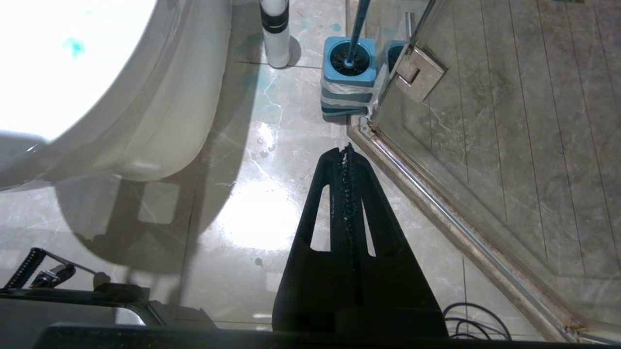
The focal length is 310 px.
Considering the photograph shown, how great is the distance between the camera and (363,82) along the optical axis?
597 mm

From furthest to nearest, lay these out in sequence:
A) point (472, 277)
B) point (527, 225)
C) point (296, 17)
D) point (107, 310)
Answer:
point (296, 17)
point (472, 277)
point (527, 225)
point (107, 310)

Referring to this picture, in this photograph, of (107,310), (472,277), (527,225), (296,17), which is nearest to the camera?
(107,310)

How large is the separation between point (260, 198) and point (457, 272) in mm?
441

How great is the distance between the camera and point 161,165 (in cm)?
60.7

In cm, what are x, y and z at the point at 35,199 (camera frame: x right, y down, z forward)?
(-59.1, 4.8, 66.6)

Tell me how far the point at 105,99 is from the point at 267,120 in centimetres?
47.5

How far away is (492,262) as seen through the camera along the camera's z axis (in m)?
0.631

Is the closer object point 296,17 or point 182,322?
point 182,322

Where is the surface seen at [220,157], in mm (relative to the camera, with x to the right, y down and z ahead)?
(-211, -45, 708)

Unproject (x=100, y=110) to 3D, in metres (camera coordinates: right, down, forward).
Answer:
(-0.189, -0.059, 0.277)

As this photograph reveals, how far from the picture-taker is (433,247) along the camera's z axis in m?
0.669

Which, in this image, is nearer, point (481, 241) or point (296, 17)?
point (481, 241)

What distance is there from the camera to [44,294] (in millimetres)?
405

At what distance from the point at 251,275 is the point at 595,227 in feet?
1.886

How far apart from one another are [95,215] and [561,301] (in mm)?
949

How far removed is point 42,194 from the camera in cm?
66.4

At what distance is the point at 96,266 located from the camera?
2.072ft

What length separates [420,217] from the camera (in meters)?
0.687

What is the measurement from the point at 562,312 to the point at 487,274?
0.453 feet

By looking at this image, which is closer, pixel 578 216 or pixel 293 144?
pixel 578 216

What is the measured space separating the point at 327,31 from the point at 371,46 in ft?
0.840

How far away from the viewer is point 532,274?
2.027 feet
